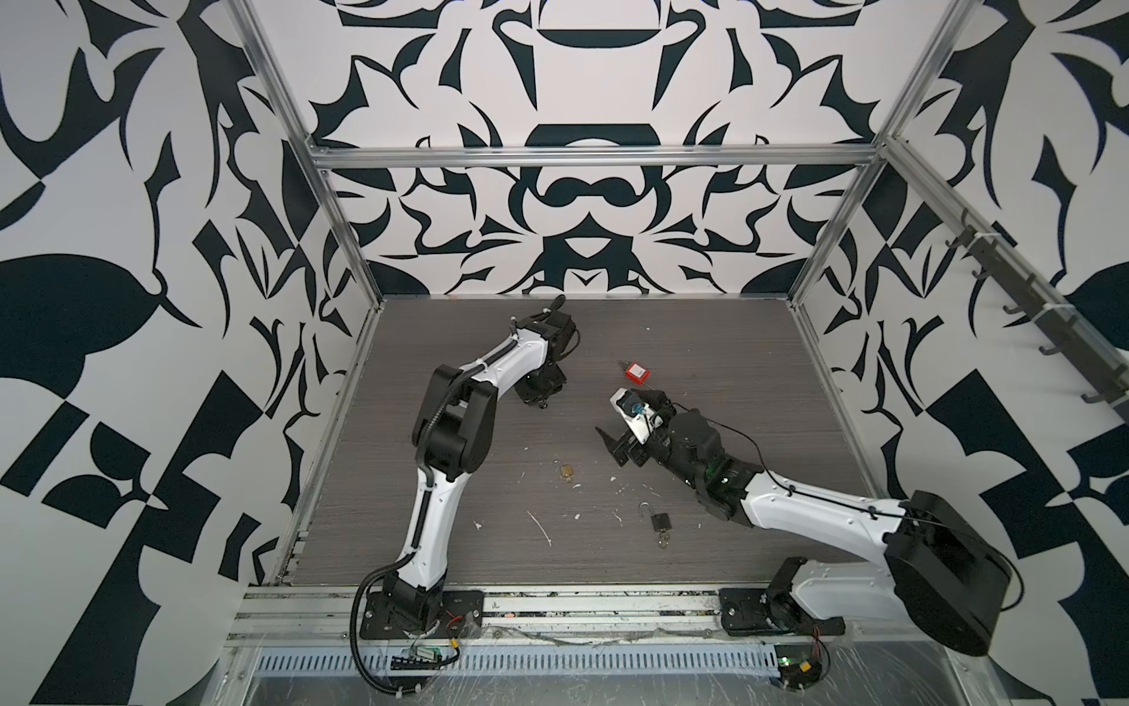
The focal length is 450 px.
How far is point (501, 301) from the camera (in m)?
1.254
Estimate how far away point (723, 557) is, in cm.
81.5
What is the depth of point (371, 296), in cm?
124.7
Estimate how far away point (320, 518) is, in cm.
86.9
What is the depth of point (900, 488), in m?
0.912
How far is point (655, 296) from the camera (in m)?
1.280
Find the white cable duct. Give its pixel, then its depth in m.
(752, 659), 0.721 m
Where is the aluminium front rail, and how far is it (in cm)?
(509, 613), 76.3 cm
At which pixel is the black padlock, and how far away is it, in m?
(662, 523), 0.851 m
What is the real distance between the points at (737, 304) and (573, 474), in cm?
69.8
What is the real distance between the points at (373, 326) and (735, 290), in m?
1.030
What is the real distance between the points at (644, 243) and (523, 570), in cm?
81.0
